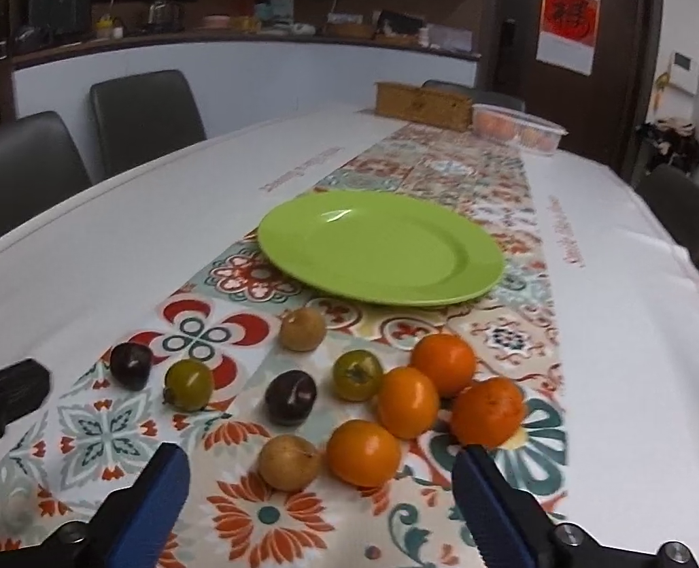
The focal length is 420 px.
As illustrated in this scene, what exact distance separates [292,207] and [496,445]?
0.992 ft

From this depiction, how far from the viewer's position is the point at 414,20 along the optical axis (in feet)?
6.289

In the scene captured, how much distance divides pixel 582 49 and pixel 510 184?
200.4 cm

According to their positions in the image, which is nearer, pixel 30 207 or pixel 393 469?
pixel 393 469

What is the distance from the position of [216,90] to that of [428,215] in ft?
4.303

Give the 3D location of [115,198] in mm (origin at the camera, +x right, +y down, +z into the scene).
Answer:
(-299, -118, 478)

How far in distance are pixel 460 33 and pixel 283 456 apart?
2.302 metres

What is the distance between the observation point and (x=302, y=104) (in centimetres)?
209.8

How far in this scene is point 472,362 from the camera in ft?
0.731

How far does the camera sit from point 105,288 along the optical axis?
11.92 inches

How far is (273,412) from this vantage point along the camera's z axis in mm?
203

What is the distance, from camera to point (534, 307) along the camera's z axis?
334mm

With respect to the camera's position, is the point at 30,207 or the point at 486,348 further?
the point at 30,207

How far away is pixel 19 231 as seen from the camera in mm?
385

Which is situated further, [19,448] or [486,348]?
[486,348]

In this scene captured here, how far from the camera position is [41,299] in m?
0.284

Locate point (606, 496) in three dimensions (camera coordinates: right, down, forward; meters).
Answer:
(0.147, 0.113, 0.180)

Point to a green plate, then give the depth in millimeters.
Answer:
[383, 248], 383 millimeters
